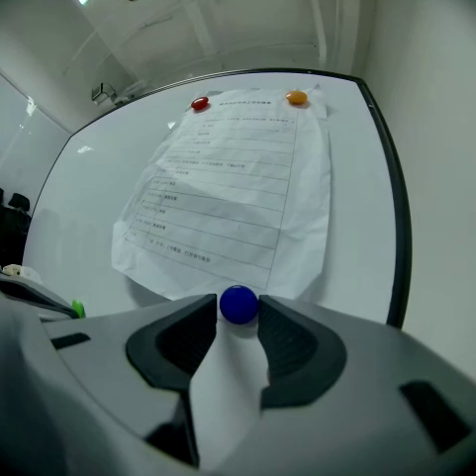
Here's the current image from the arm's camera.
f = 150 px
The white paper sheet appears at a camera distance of 135 millimetres.
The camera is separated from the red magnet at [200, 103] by 190 millimetres.
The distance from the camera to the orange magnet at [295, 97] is 150 millimetres.
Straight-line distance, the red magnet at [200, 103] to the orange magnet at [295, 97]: 138 millimetres.
